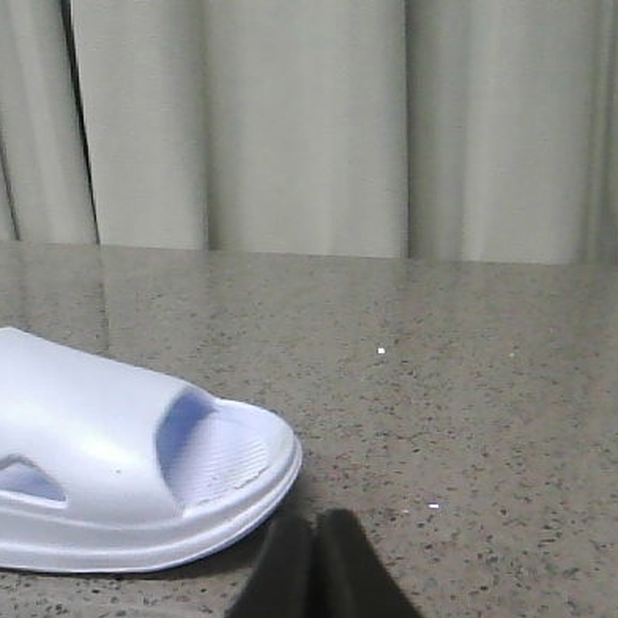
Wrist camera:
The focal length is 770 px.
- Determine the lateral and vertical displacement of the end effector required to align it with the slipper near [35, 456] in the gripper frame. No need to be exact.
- 9 cm left, 5 cm down.
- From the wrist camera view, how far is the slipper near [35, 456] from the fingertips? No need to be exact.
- 16 cm.
